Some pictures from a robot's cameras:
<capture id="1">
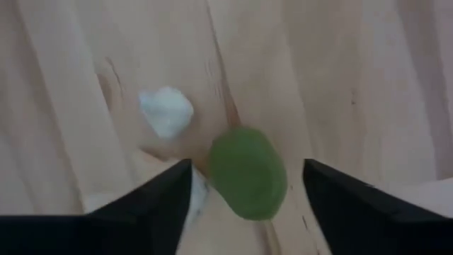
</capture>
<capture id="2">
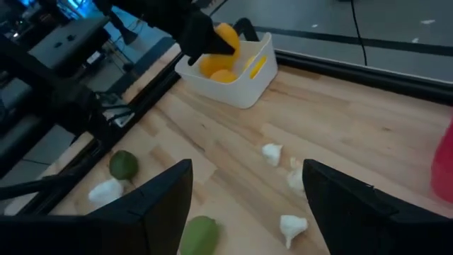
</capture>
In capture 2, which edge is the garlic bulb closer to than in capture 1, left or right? right
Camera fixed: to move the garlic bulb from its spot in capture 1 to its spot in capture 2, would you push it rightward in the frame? yes
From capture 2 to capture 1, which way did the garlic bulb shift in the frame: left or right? left
